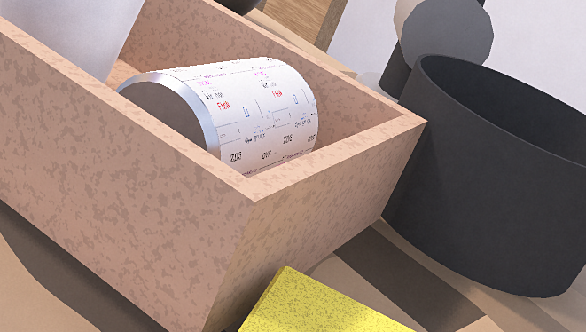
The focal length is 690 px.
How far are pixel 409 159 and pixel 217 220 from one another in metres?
0.20

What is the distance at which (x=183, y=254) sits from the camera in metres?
0.28

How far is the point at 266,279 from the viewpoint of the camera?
0.32 metres

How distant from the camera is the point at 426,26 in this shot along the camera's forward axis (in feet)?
1.78

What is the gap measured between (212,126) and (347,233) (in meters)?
0.12

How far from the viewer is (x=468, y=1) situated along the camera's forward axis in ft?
1.75

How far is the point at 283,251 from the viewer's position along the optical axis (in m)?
0.32

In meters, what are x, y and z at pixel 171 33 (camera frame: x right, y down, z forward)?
(-0.087, -0.095, 0.495)

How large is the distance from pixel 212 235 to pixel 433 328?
0.16 m

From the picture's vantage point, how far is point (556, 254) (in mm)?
423

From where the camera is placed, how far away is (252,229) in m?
0.27

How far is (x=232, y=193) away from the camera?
26.1 cm

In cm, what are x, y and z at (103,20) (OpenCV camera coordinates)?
(-10.8, -8.3, 39.6)

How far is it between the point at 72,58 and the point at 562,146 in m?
0.37

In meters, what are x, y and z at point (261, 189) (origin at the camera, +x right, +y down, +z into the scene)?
(-0.012, 0.009, 0.268)

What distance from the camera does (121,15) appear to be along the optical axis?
1.320 feet
